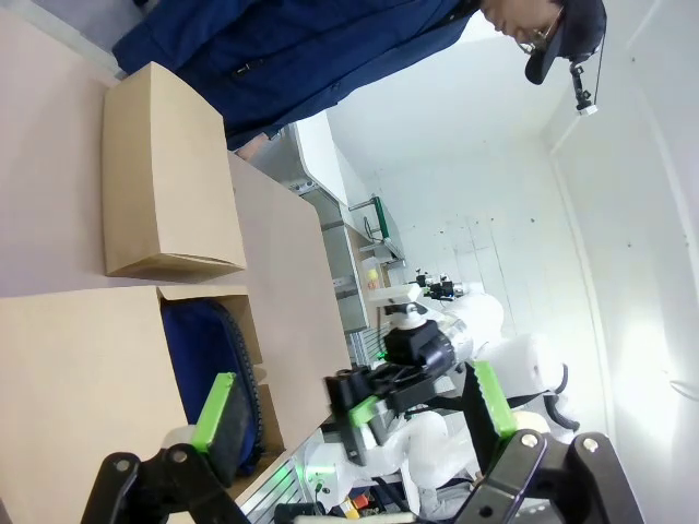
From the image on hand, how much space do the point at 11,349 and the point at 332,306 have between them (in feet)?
3.289

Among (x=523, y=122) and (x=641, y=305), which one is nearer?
(x=641, y=305)

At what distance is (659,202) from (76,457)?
2986 mm

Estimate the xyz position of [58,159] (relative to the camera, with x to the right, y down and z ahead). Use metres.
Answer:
(-0.306, -0.114, 0.326)

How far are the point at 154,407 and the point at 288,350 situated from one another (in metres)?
0.498

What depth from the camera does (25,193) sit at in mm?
280

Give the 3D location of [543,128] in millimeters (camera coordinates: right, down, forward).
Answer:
(1905, -1370, 3405)

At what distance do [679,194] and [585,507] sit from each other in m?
2.702

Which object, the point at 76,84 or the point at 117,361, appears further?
the point at 76,84

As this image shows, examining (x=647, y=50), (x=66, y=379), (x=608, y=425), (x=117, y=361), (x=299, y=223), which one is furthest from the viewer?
(x=608, y=425)

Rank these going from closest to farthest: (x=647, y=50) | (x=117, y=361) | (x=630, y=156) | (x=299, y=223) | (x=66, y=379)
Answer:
(x=66, y=379) < (x=117, y=361) < (x=299, y=223) < (x=647, y=50) < (x=630, y=156)

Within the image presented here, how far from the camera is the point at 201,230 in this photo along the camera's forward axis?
1.414 ft

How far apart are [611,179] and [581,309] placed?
126.0cm

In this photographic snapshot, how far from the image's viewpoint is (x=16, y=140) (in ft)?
0.889

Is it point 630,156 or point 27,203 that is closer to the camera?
point 27,203

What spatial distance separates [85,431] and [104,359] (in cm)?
6.1

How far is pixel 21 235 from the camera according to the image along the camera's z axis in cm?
27.0

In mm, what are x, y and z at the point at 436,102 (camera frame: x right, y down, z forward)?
(708, -1348, 2981)

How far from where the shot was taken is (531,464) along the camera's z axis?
8.3 cm

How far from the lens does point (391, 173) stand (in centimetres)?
395.0

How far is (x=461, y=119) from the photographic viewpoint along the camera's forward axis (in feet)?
10.592

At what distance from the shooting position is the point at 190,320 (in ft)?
1.420

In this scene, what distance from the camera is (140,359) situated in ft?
0.982
